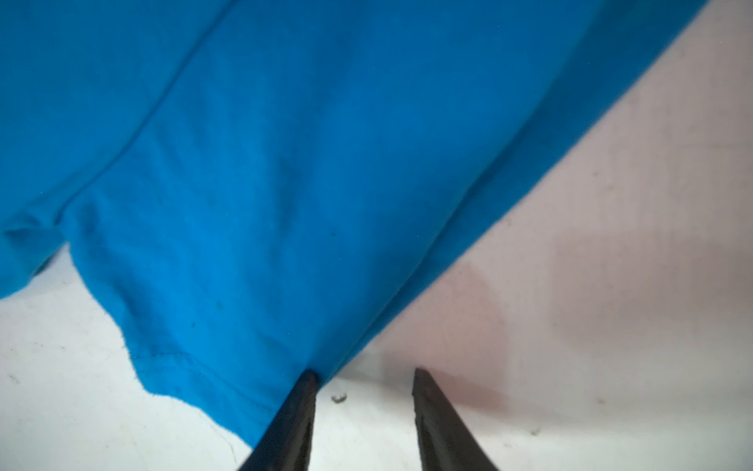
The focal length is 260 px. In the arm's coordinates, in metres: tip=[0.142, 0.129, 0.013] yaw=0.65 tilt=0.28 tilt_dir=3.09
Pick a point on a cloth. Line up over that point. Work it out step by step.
Cloth: at (268, 159)
Going straight down, the gripper lands at: (361, 373)
Error right in the image ~ -0.024 m
Error up in the image ~ 0.074 m
Image right, in the arm's axes = (cos(yaw), sin(yaw)) = (cos(0.65), sin(0.65)) = (0.796, 0.605)
Image up, in the arm's axes = (-sin(yaw), cos(yaw)) = (-0.605, 0.796)
Move = error right * image right + error up * image up = -0.024 * (0.796, 0.605) + 0.074 * (-0.605, 0.796) = (-0.064, 0.044) m
Goal = tip + move = (0.142, 0.129) + (-0.064, 0.044) = (0.078, 0.173) m
Length of the move = sqrt((-0.064)**2 + 0.044**2) = 0.078 m
Lined up before moving (within 0.02 m)? 0.078 >= 0.02, so no
